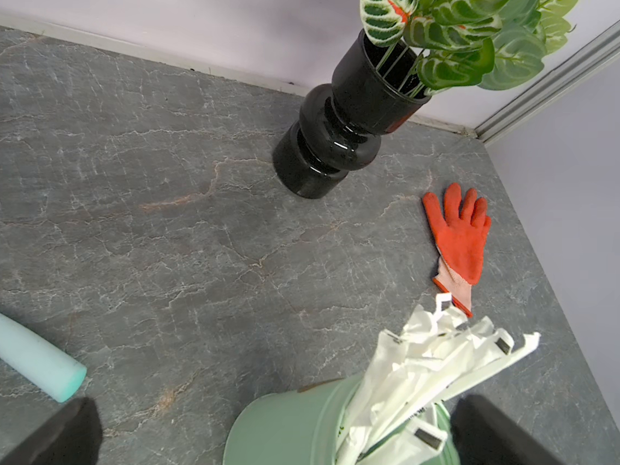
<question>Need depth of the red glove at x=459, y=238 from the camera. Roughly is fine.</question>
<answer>60 centimeters</answer>
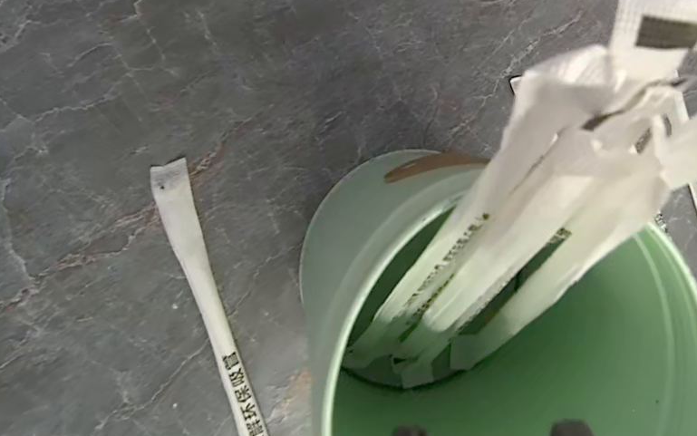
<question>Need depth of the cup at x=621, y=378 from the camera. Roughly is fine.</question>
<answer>19 centimeters</answer>
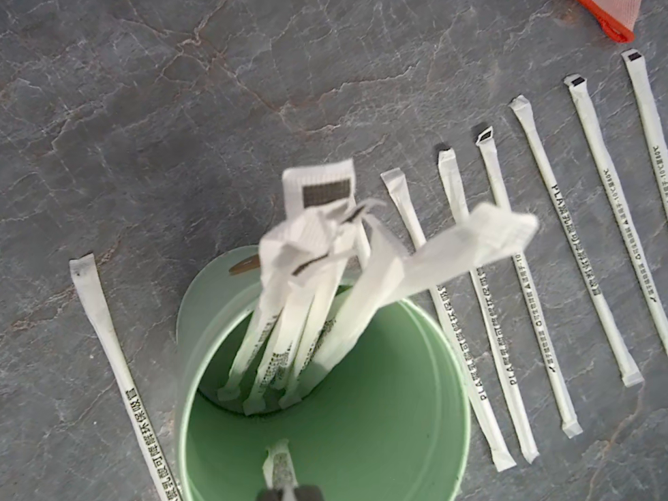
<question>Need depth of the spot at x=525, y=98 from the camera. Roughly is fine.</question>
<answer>36 centimeters</answer>
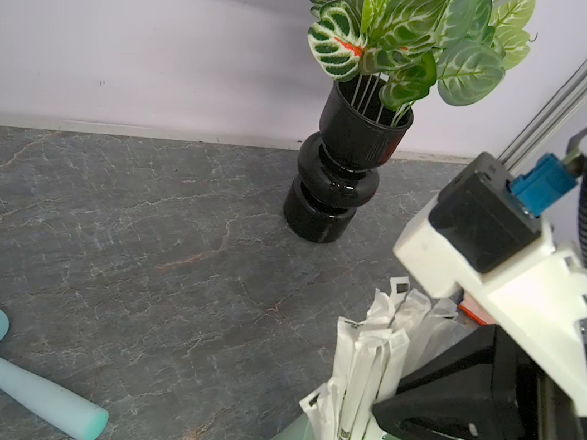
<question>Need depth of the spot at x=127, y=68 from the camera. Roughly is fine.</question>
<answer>48 centimeters</answer>
